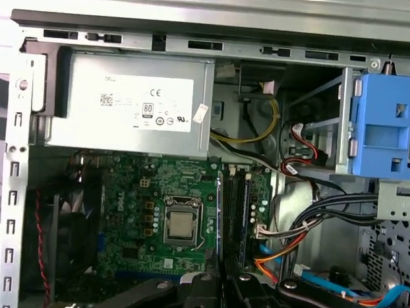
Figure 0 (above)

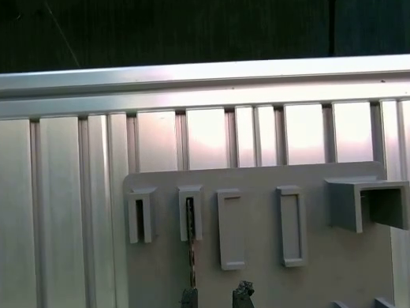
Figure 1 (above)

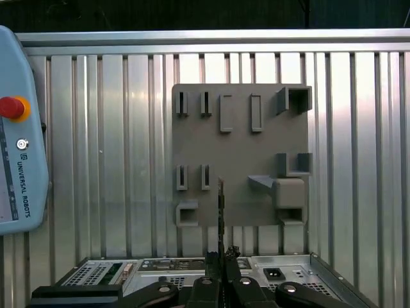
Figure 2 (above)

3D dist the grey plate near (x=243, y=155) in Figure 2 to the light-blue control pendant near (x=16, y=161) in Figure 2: 12.8 in
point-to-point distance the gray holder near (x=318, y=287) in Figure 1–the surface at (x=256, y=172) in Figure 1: 4.0 in
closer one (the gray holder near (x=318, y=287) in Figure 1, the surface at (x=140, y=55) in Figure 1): The gray holder near (x=318, y=287) in Figure 1
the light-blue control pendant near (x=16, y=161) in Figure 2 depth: 13.9 in
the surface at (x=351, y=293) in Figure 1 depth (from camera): 9.7 in
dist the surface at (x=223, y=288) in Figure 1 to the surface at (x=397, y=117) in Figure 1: 7.8 in
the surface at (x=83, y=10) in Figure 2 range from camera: 45.0 in
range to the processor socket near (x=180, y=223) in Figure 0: 13.7 in
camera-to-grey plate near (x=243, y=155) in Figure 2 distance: 15.2 in
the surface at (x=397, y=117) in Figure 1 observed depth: 10.3 in
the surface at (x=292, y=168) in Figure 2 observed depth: 15.1 in
